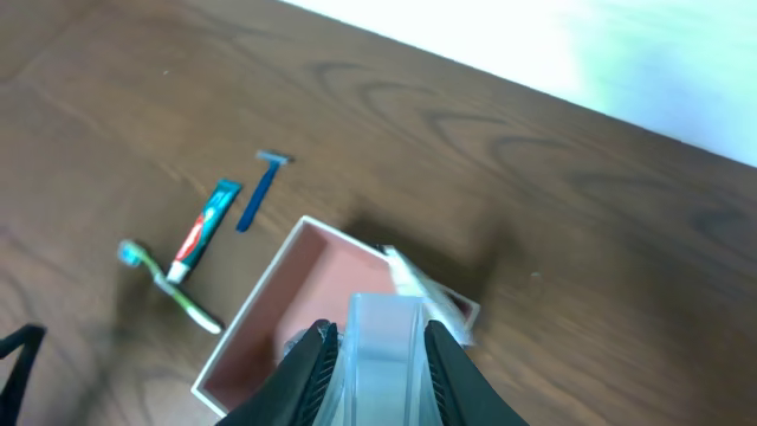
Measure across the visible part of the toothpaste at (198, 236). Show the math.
Real size ≈ 14.8 cm
Edges: (171, 283), (231, 182)
Size in the image = √((231 − 171)² + (283 − 182)²) = 117 px
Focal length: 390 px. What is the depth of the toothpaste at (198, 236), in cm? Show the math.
Depth = focal length × real size / size in the image = 390 × 14.8 / 117 = 49.3 cm
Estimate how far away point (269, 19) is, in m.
0.642
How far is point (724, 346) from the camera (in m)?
0.374
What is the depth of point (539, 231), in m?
0.444
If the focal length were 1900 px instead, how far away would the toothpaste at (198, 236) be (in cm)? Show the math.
Depth = focal length × real size / size in the image = 1900 × 14.8 / 117 = 240.3 cm
